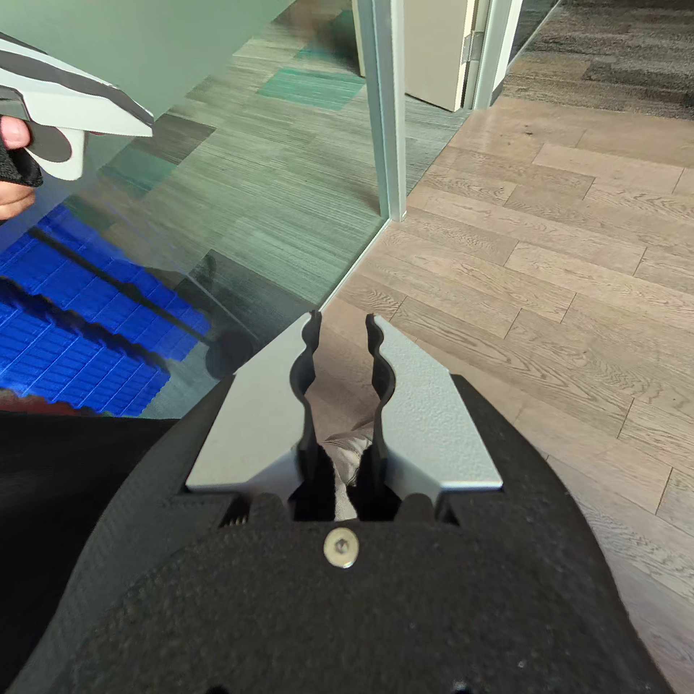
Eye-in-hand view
Compute the depth difference, the spot at pixel 495,3 minus the spot at pixel 394,377. Give it in m. Roughly is fine. -> 1.3 meters
Compute the depth difference, the spot at pixel 220,253 minus the spot at pixel 242,351. Give it in m. Roughly is fine. -> 0.3 meters
Estimate how far the spot at pixel 495,3 lies from the spot at pixel 220,253 in the physical scene. Give it in m. Roughly is fine. -> 1.9 meters
How far apart, point to point, are the spot at pixel 394,377 and the spot at pixel 242,351, in m? Roughly is fine. -> 1.4 meters
the depth at the spot at pixel 327,320, in m? Roughly is fine. -> 1.4 meters
does the spot at pixel 243,358 sit further than 3 meters away from the lens
Write 1 for yes and 0 for no. -> 0
camera to the spot at pixel 532,151 distance pls
Give it in m. Roughly is fine. -> 1.6 meters
Give the 3D distance separating the spot at pixel 532,151 and the spot at pixel 243,358. Give it in m. Roughly is fine. -> 1.9 meters
